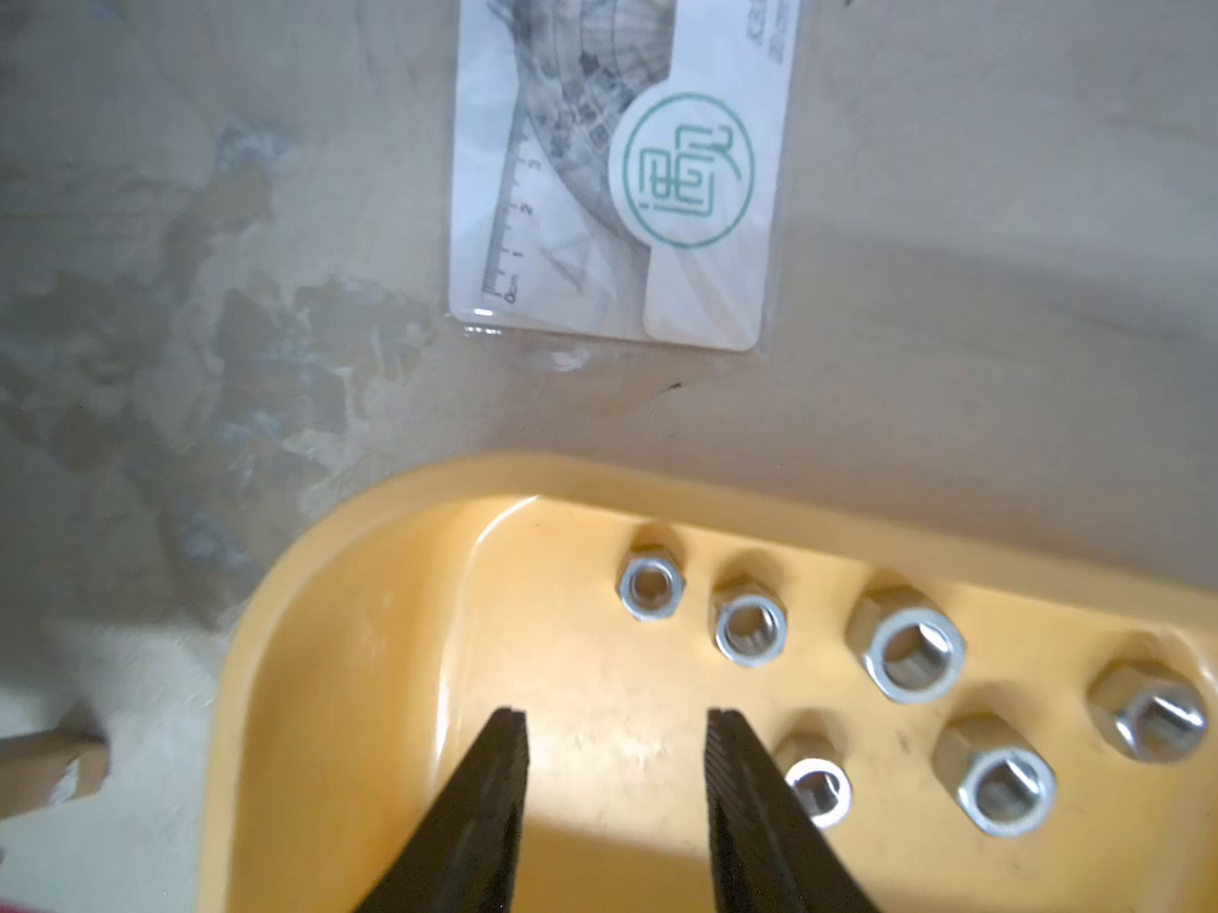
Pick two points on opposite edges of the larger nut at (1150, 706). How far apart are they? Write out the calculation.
Real size ≈ 2.4 cm
Edge pixels: (1122, 753), (1172, 671)
Size in the image = √((1172 - 1122)² + (753 - 671)²) = 96 px
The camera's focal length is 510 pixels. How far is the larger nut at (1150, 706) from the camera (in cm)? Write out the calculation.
Depth = focal length · real size / size in the image = 510 · 2.4 / 96 = 12.8 cm
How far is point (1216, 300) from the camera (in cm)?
13.0
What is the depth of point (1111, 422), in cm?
13.5
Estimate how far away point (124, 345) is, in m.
0.14
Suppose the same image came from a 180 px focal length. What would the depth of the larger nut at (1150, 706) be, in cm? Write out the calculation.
Depth = focal length · real size / size in the image = 180 · 2.4 / 96 = 4.5 cm
